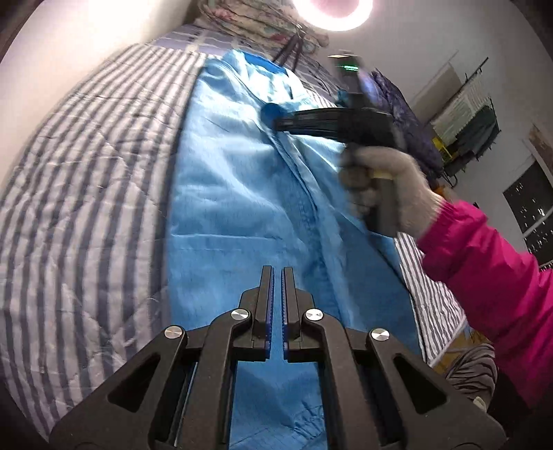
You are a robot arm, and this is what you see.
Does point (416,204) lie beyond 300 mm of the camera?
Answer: No
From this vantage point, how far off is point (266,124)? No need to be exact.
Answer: 30 cm
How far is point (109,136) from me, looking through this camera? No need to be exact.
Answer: 18 cm
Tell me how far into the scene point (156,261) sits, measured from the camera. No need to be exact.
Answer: 15 cm
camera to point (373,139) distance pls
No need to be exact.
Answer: 18 cm
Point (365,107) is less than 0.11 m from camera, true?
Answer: No
